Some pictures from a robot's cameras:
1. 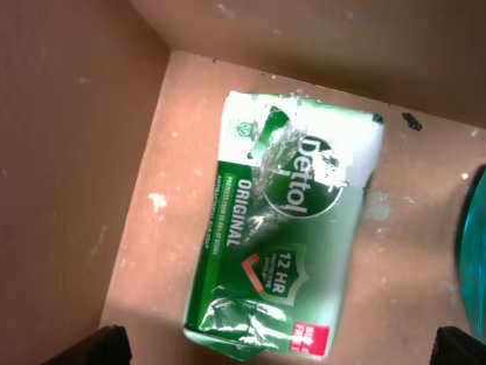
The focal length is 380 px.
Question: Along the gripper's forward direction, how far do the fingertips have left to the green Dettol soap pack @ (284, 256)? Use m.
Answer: ~0.054 meters.

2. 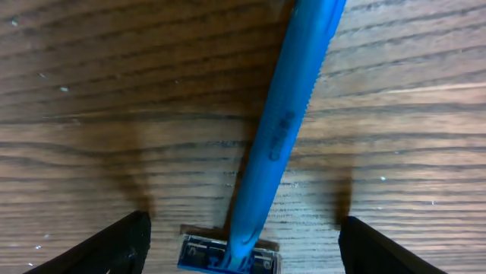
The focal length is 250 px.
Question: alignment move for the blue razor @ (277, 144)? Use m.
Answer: Right by 0.011 meters / up by 0.038 meters.

